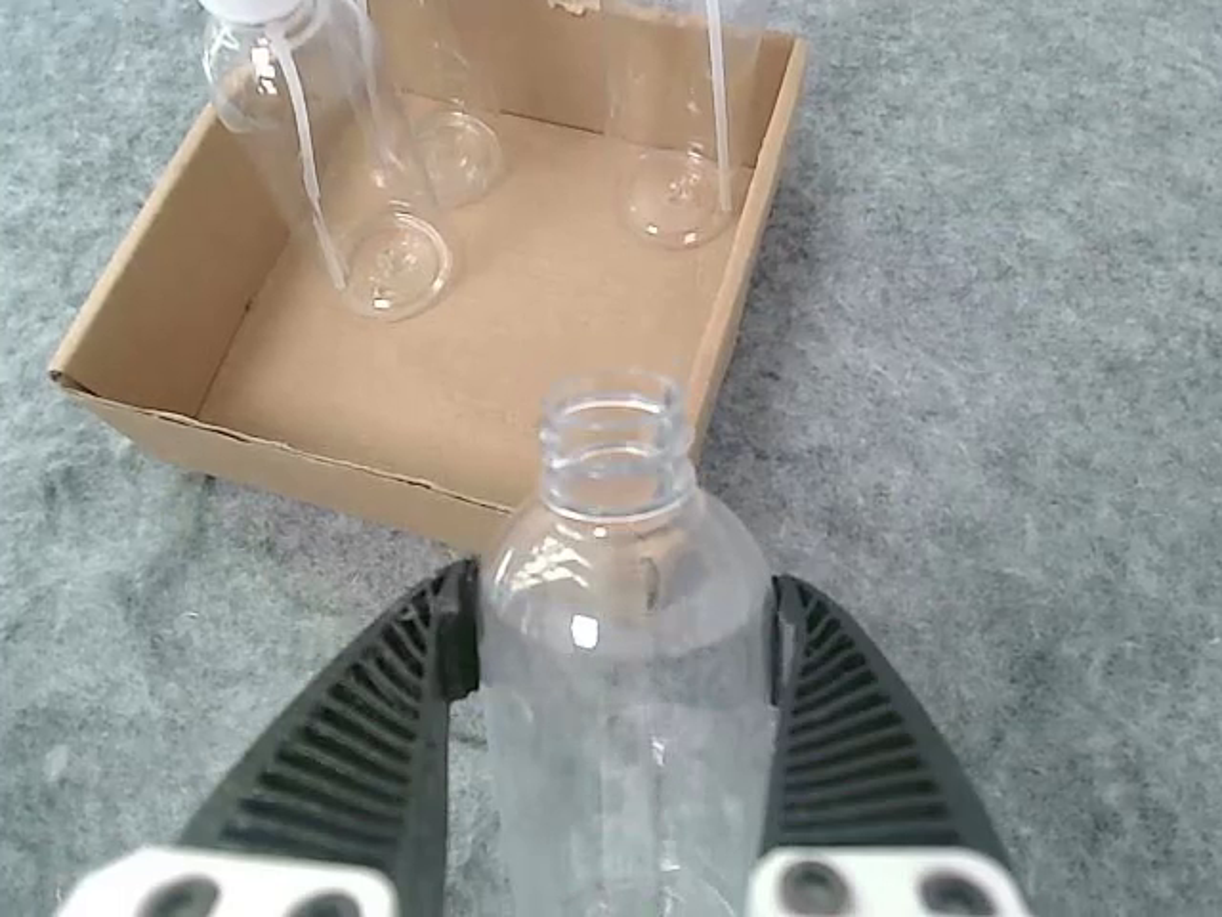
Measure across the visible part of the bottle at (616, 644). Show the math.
True size ≈ 4.5 cm
Opposite edges: (479, 647), (770, 641)
Size in pixels = √((770 − 479)² + (647 − 641)²) = 291 px
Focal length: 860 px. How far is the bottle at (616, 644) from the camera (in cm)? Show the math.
Distance from the camera = focal length × true size / size in pixels = 860 × 4.5 / 291 = 13.3 cm
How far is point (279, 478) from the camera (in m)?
0.230
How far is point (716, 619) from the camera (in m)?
0.131
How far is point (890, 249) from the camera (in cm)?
28.1
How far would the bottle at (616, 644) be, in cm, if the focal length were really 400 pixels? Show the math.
Distance from the camera = focal length × true size / size in pixels = 400 × 4.5 / 291 = 6.2 cm
